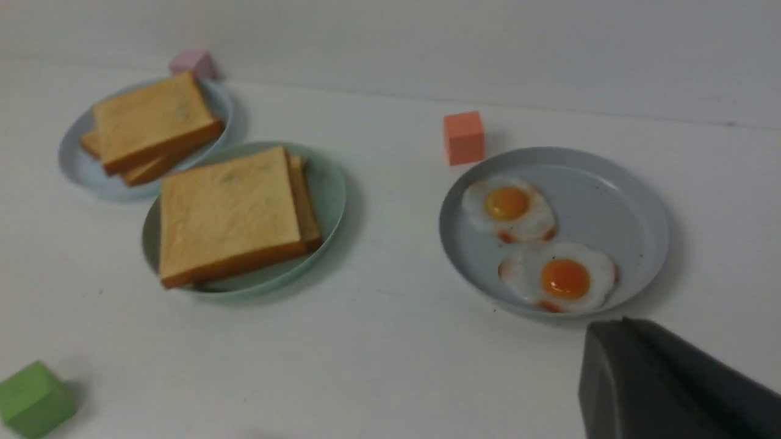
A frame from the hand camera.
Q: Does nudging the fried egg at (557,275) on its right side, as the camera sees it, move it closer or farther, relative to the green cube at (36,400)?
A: Closer.
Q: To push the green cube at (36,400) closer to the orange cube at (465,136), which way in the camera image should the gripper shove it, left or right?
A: Right.
